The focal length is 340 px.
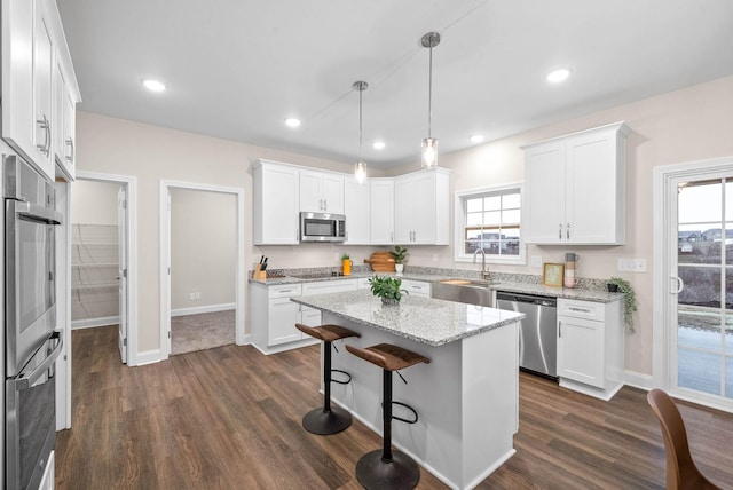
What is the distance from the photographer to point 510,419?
219 cm

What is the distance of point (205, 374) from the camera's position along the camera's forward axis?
3514mm

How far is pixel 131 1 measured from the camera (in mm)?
1913

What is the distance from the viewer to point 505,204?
175 inches

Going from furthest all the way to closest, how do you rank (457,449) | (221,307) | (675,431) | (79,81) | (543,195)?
(221,307), (543,195), (79,81), (457,449), (675,431)

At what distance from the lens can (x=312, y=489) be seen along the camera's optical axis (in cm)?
190

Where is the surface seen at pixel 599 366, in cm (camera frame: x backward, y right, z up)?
(-296, 205, -108)

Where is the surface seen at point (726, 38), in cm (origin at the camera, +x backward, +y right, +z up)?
(-226, 242, 139)

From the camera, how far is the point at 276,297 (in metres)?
4.17

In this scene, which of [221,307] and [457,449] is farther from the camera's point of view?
[221,307]

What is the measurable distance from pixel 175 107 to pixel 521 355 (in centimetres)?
435

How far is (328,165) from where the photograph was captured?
5391 millimetres

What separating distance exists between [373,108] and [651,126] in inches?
103

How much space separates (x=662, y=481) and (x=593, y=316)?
1323 millimetres

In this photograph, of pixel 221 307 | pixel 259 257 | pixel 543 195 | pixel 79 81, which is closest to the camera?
pixel 79 81

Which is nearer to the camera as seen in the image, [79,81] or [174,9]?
[174,9]

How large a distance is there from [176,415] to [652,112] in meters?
4.95

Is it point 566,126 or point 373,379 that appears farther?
point 566,126

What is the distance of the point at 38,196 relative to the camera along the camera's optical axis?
1.29 metres

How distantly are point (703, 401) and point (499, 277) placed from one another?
6.76 ft

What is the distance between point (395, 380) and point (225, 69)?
269cm

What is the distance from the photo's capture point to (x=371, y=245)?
5828 mm

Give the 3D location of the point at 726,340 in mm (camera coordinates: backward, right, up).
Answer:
(-2818, 3022, -802)
